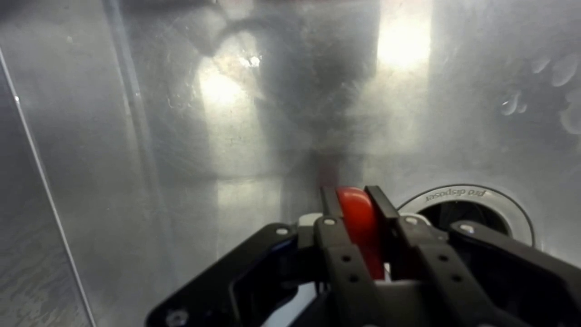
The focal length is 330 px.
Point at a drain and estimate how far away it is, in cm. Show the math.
Location: (452, 203)
Opposite edges: (410, 199), (527, 219)
Size in pixels = sqrt((527 - 410)^2 + (219 - 199)^2) = 119 px
True size ≈ 8.5 cm
Distance = focal length * true size / size in pixels = 330 * 8.5 / 119 = 23.6 cm
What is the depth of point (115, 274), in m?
0.255
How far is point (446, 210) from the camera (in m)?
0.251
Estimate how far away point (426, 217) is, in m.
0.256
